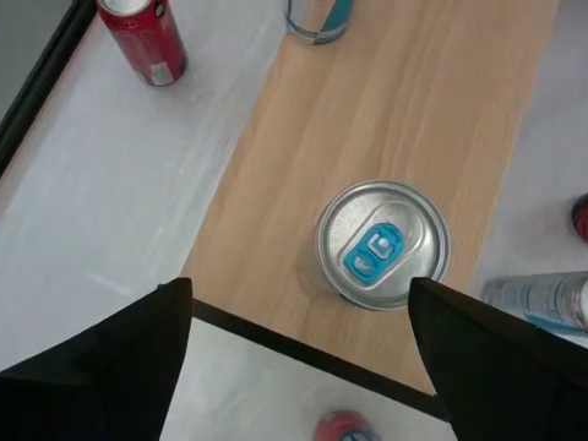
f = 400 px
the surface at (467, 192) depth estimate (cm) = 30.3
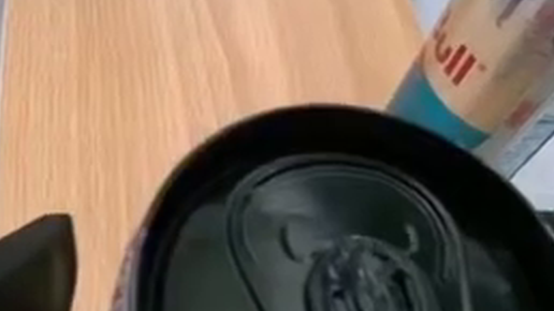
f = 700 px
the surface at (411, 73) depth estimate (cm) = 23.3
